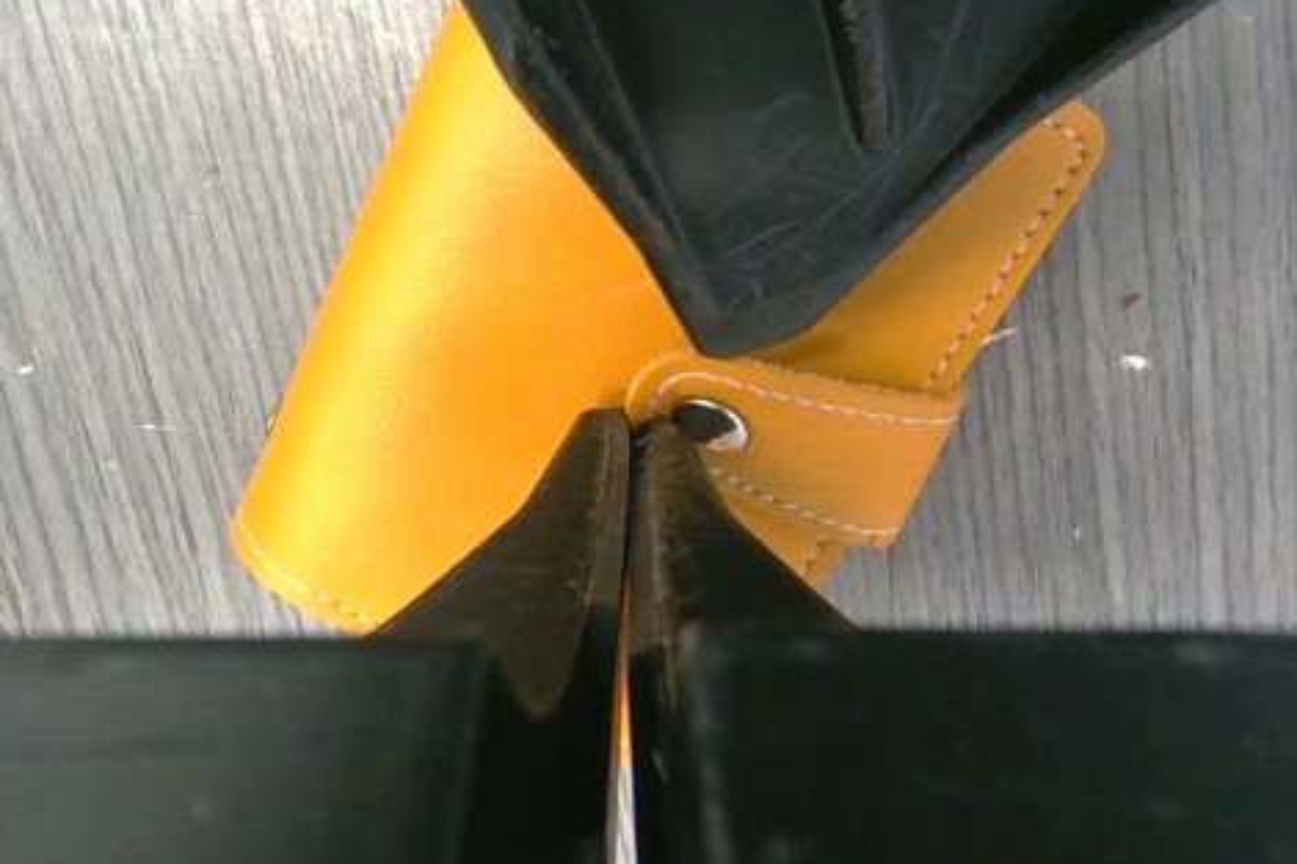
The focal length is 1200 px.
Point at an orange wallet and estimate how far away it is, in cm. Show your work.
Location: (495, 324)
Endpoints: (323, 307), (962, 403)
Span in pixels = √((962 - 323)² + (403 - 307)²) = 646 px
Real span ≈ 8.0 cm
Depth = focal length · real span / span in pixels = 1200 · 8.0 / 646 = 14.9 cm
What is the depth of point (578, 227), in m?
0.140
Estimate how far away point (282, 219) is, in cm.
16.4
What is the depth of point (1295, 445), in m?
0.167
